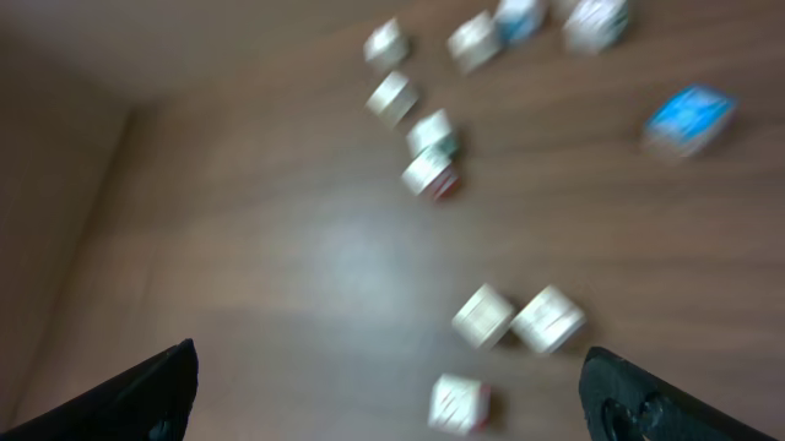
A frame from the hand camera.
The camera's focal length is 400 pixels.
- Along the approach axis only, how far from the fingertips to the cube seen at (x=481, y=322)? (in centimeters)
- 16.0 cm
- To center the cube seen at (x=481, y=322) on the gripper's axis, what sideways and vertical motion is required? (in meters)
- 0.066 m right, 0.117 m down
